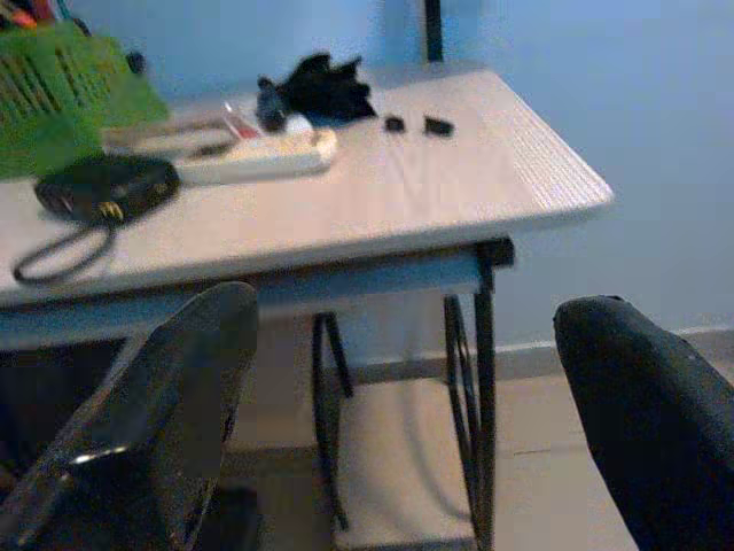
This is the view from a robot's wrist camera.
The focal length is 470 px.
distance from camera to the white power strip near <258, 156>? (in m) 0.362m
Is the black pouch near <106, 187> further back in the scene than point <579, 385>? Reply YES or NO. YES
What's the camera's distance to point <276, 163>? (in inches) 14.3in
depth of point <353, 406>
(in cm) 96.2cm
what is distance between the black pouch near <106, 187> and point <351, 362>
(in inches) 28.9in
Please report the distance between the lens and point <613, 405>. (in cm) 7.9cm
